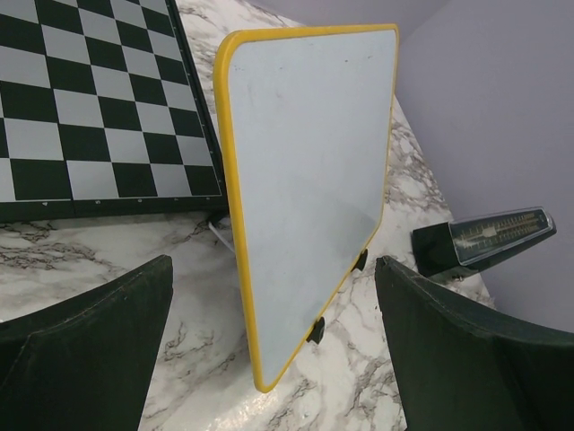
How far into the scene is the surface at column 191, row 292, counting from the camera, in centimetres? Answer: 33.8 centimetres.
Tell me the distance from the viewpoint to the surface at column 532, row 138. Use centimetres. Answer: 72.8 centimetres.
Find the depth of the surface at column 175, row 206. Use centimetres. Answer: 33.9 centimetres.
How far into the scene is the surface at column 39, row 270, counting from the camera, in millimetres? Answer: 266 millimetres.
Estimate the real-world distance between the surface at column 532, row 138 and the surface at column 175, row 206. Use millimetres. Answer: 748 millimetres.
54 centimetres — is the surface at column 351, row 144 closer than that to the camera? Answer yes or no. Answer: Yes.
